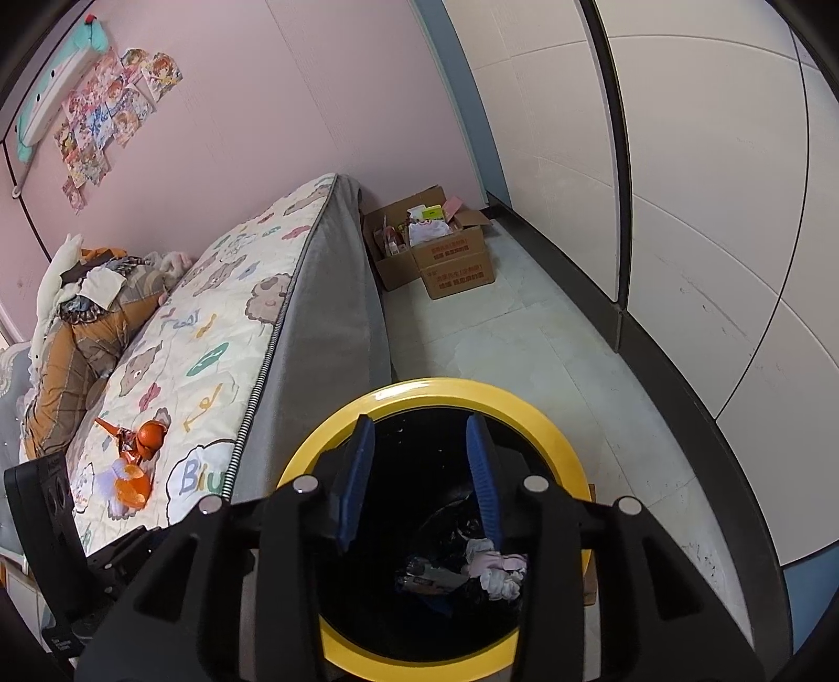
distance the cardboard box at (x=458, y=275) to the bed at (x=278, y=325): 89 centimeters
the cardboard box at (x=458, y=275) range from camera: 126 centimeters
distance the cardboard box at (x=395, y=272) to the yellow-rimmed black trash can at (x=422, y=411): 119 centimeters
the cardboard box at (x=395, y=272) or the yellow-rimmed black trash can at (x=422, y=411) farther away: the cardboard box
